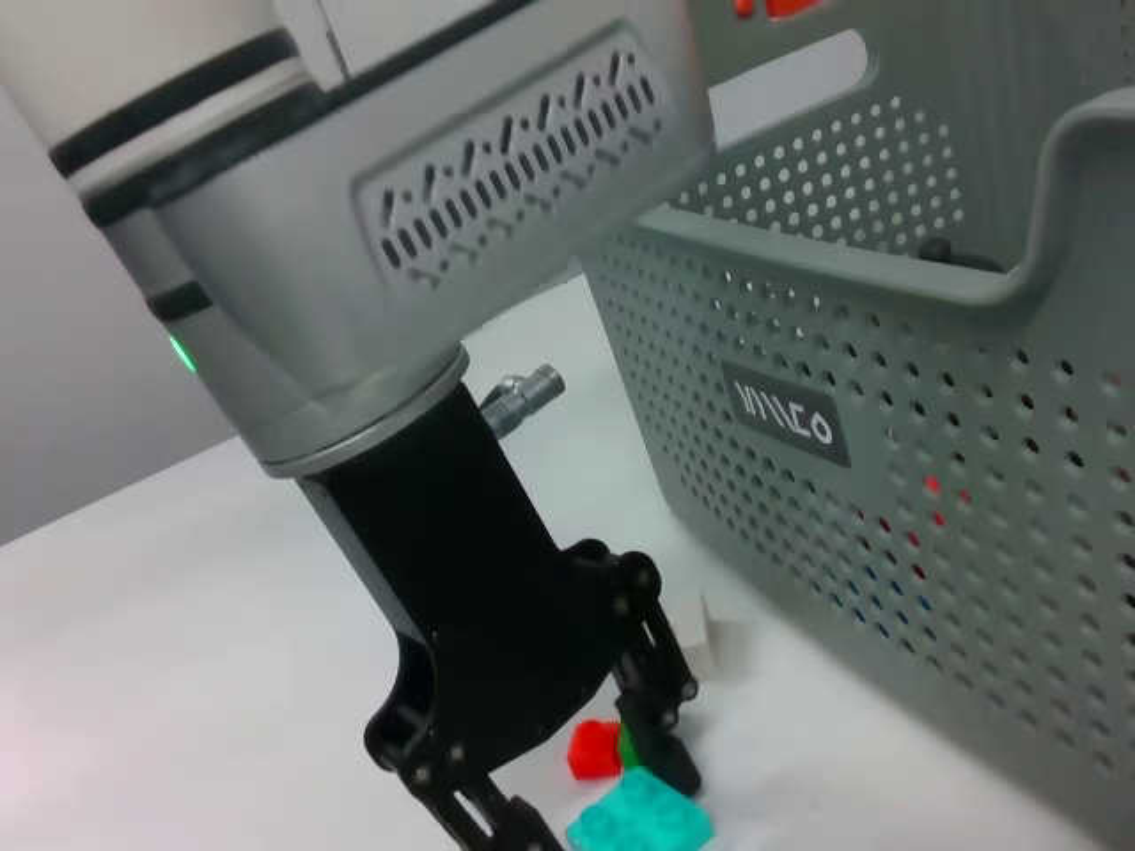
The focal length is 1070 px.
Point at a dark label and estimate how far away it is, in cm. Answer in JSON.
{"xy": [798, 415], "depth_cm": 29.1}
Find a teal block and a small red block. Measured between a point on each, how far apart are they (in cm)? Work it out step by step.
Teal block: pixel (641, 816), depth ≈ 31.3 cm
Small red block: pixel (593, 754), depth ≈ 34.1 cm
Gap across the image ≈ 1.6 cm
Depth gap = 34.1 - 31.3 = 2.8 cm
Straight-line distance = √(gap across the image² + depth gap²) = √(1.6² + 2.8²) = 3.2 cm
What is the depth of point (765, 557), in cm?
35.7
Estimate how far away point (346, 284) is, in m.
0.191
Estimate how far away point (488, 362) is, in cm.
68.7
